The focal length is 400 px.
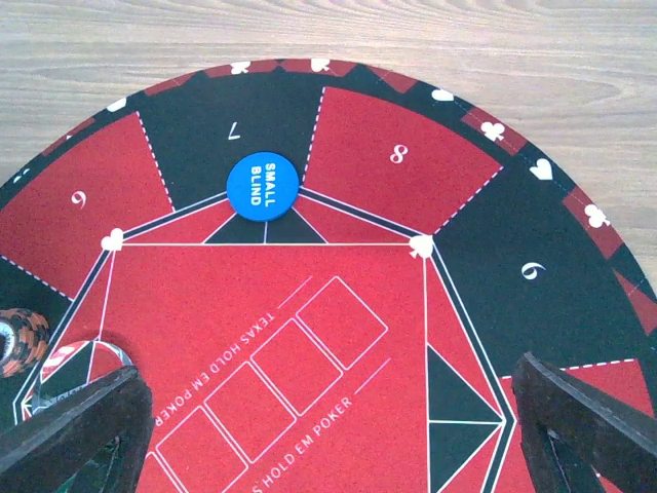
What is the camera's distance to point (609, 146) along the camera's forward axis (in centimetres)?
26.0

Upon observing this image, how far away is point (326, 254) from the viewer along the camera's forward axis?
25.5cm

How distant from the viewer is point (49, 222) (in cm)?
27.7

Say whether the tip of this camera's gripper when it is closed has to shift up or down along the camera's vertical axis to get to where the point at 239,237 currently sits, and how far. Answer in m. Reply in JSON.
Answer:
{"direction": "up", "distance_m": 0.040}

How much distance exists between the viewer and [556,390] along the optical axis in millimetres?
78

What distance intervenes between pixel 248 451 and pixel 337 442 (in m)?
0.051

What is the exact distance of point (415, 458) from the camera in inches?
8.69

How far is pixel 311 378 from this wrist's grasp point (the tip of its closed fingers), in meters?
0.147

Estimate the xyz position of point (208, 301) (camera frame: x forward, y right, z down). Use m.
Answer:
(0.253, -0.076, 0.034)

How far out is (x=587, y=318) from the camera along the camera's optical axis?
23.1 cm

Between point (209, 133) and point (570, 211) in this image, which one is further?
point (209, 133)

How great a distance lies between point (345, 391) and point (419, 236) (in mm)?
104

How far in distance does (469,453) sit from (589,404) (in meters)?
0.175

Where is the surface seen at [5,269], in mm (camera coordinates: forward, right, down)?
(270, -221, 15)

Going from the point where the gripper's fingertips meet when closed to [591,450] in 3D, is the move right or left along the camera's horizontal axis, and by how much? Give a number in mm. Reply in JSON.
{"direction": "right", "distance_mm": 44}

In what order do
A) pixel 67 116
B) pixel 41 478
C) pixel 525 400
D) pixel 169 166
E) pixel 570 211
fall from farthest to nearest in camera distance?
pixel 67 116 > pixel 169 166 > pixel 570 211 > pixel 525 400 > pixel 41 478

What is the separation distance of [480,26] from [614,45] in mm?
92

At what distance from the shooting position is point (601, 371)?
0.224m

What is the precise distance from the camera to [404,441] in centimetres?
22.3

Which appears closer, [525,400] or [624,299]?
[525,400]

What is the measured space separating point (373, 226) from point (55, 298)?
21.3 centimetres

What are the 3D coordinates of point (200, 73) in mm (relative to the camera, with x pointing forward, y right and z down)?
(300, -97, -131)

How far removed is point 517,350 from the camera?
23.0 cm

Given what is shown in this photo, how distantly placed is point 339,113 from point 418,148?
0.061m

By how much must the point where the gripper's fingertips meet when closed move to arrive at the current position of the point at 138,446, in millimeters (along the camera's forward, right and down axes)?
(-5, -44, 12)

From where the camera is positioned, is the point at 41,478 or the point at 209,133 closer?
the point at 41,478

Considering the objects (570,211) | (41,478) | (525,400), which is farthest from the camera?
(570,211)
